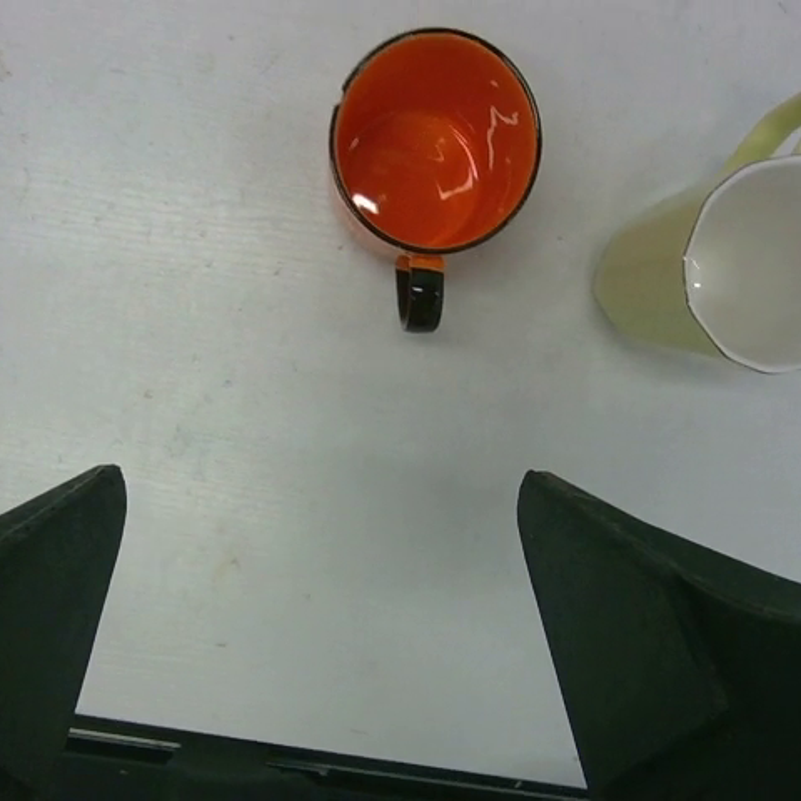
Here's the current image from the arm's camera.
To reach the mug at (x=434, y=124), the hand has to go right.
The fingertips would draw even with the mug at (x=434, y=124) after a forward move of 0.243 metres.
